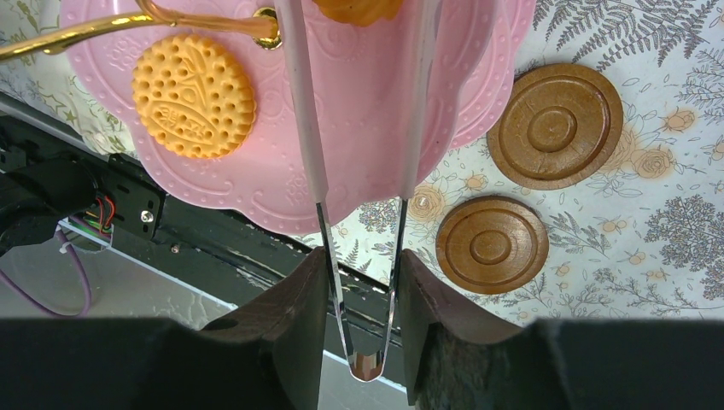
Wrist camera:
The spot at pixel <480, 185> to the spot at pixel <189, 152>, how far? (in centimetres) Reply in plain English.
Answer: The straight-line distance between the spot at pixel <480, 185> and the spot at pixel <189, 152> is 27.8 centimetres.
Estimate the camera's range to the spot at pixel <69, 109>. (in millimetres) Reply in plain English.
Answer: The camera is separated from the spot at pixel <69, 109> by 365 millimetres.
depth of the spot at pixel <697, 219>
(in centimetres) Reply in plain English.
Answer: The z-distance from the camera to the spot at pixel <697, 219> is 33.9 centimetres.
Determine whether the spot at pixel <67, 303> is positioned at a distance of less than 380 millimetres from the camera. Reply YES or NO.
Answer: NO
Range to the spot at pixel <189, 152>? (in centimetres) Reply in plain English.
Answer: The spot at pixel <189, 152> lies at roughly 15.0 centimetres from the camera.
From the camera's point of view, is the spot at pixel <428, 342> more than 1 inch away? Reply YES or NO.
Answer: YES
